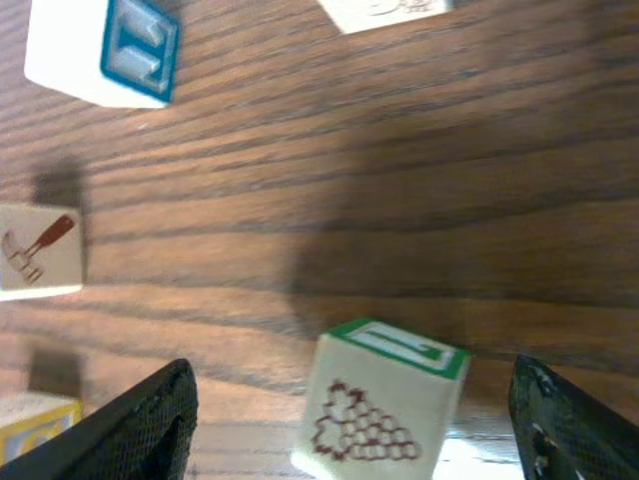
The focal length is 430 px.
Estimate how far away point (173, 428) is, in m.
0.09
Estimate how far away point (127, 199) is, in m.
0.15
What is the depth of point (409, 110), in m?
0.12
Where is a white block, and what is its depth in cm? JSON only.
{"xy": [9, 242], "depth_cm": 13.7}
